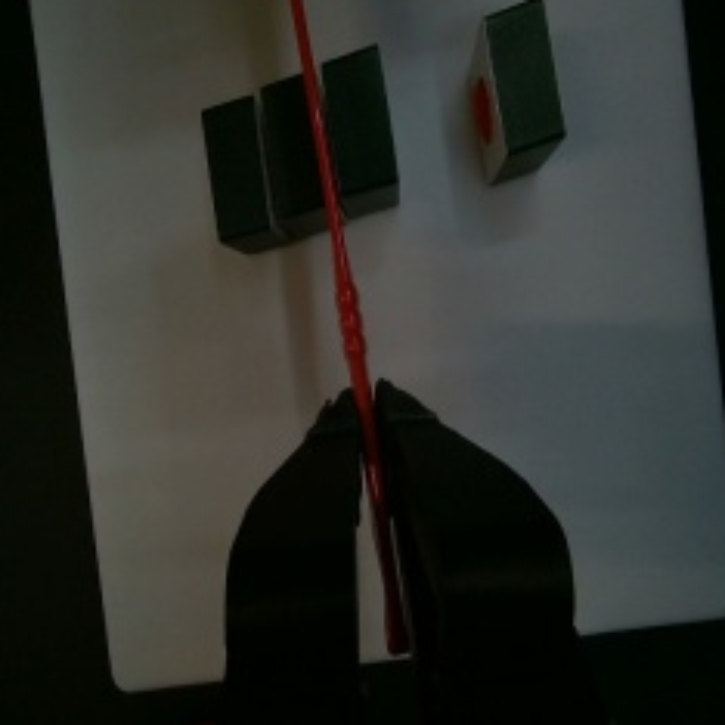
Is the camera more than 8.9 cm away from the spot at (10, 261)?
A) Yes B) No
A) Yes
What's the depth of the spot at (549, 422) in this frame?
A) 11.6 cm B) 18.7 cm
B) 18.7 cm
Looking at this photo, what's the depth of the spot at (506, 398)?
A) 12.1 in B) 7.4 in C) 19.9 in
B) 7.4 in
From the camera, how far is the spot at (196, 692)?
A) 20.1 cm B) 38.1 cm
A) 20.1 cm
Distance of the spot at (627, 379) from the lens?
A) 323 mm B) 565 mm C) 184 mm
C) 184 mm
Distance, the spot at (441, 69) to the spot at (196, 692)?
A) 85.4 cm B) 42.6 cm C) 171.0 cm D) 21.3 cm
D) 21.3 cm
